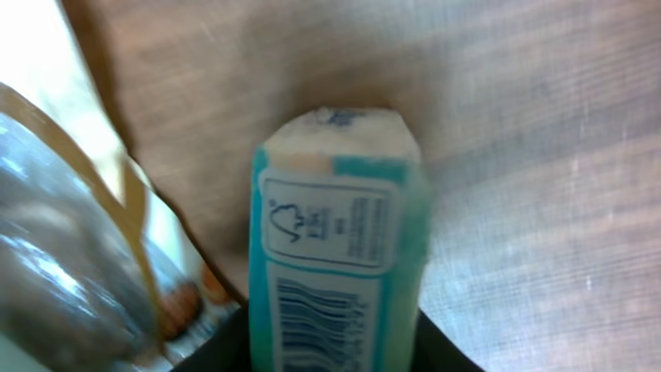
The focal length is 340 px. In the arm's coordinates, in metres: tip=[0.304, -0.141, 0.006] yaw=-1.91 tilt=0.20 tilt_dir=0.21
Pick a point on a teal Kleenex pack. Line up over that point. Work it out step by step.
Teal Kleenex pack: at (343, 199)
Spot straight below the gripper: (333, 280)
Error right in the picture ≈ 0.006 m
Error up in the picture ≈ 0.041 m
Picture right, in the arm's axes = (cos(yaw), sin(yaw)) = (cos(-1.91), sin(-1.91)) = (-0.333, -0.943)
Picture up, in the arm's axes = (-sin(yaw), cos(yaw)) = (0.943, -0.333)
Move = error right × picture right + error up × picture up = 0.006 × (-0.333, -0.943) + 0.041 × (0.943, -0.333) = (0.037, -0.019) m
New position = tip + move = (0.304, -0.141) + (0.037, -0.019) = (0.341, -0.160) m
Length of the move = √(0.037² + (-0.019)²) = 0.042 m
Already lined up (within 0.02 m)? 0.042 ≥ 0.02, so no
